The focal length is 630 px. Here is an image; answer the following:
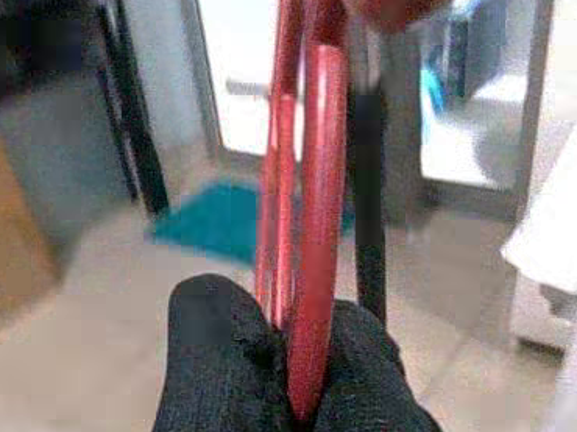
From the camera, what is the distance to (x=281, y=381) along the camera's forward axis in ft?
0.223

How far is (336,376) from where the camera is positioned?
2.70 inches

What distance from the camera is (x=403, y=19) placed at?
6.8cm

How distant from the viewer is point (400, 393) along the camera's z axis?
7.0 cm

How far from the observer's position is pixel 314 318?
0.067m

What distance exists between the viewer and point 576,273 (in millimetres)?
479

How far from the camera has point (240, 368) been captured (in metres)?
0.069

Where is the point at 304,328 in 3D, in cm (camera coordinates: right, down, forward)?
(0.2, 1.2, 6.7)

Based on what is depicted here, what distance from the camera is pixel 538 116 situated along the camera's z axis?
93.1 cm

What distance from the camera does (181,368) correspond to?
0.229ft
